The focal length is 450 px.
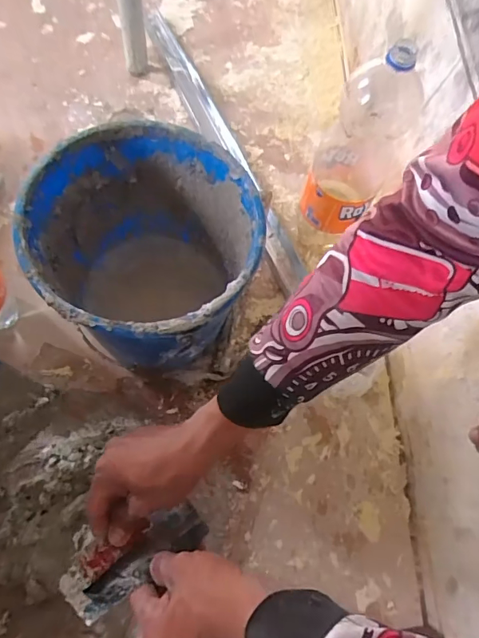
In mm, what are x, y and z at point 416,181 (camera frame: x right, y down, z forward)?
(103, -80, 268)

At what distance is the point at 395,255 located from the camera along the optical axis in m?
0.283

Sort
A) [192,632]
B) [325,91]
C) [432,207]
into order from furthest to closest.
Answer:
[325,91]
[192,632]
[432,207]

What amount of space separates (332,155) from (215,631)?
58.6cm

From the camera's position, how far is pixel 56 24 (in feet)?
3.030

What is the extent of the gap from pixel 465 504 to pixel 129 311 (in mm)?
513

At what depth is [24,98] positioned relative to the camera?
0.844 meters

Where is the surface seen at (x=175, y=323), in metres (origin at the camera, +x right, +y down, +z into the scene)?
(-0.063, 0.005, 0.437)

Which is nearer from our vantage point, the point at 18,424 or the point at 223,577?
the point at 223,577

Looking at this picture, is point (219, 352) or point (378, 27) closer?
point (219, 352)

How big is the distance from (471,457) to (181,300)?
1.456 feet

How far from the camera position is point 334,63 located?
0.972 m

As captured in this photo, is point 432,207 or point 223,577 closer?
point 432,207

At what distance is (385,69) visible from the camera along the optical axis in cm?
50.4

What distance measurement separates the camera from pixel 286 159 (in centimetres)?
85.1

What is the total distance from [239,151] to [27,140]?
38.6 centimetres

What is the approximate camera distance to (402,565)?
611mm

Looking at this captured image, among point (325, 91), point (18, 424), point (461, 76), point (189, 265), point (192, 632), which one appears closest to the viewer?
point (192, 632)

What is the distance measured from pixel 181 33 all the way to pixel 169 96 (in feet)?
0.525

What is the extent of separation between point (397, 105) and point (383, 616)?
628 mm

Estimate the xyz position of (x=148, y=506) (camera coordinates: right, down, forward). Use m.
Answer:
(-0.078, 0.160, 0.381)

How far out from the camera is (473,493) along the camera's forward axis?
0.517 m

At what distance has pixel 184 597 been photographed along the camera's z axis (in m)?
0.321
